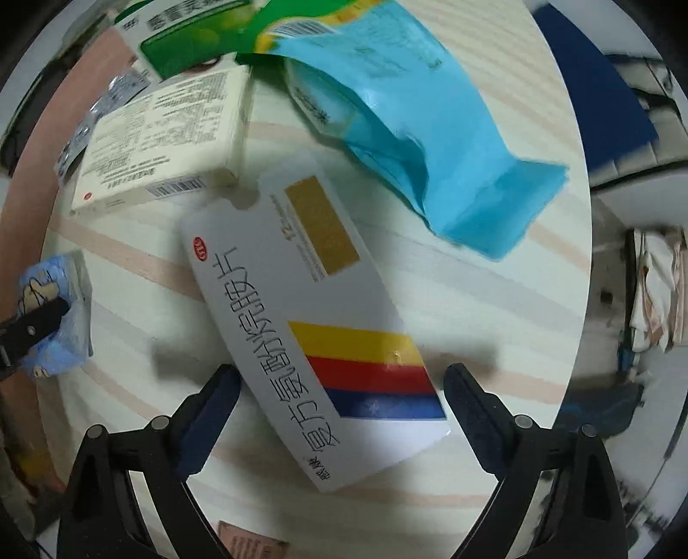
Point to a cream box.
(168, 133)
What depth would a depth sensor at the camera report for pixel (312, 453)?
10.7 centimetres.
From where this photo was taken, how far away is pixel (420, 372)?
10.9 centimetres.
